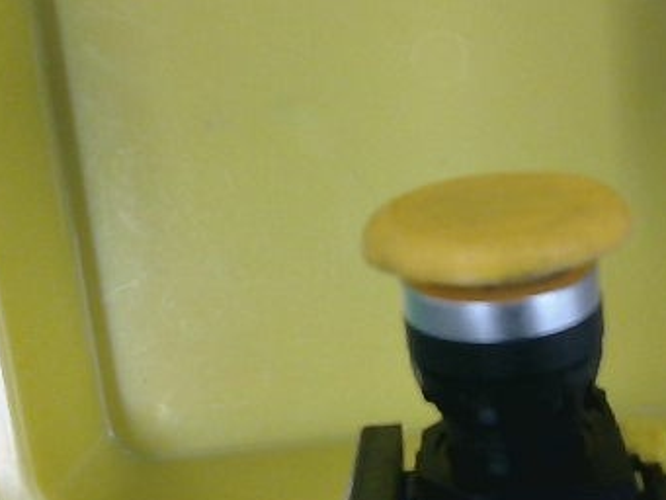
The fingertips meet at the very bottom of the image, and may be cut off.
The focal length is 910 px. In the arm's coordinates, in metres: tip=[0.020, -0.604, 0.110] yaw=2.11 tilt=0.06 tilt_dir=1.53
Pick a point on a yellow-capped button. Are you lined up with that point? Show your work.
Yellow-capped button: at (485, 231)
Going straight down, the gripper lands at: (470, 295)
Error right in the picture ≈ -0.007 m
Error up in the picture ≈ 0.049 m
Picture right, in the arm's axes = (cos(yaw), sin(yaw)) = (cos(2.11), sin(2.11)) = (-0.513, 0.858)
Picture up, in the arm's axes = (-sin(yaw), cos(yaw)) = (-0.858, -0.513)
Move = error right × picture right + error up × picture up = -0.007 × (-0.513, 0.858) + 0.049 × (-0.858, -0.513) = (-0.038, -0.031) m
Goal = tip + move = (0.020, -0.604) + (-0.038, -0.031) = (-0.018, -0.635) m
Distance to move = √((-0.038)² + (-0.031)²) = 0.049 m
Lined up (within 0.02 m)? 0.049 ≥ 0.02, so no
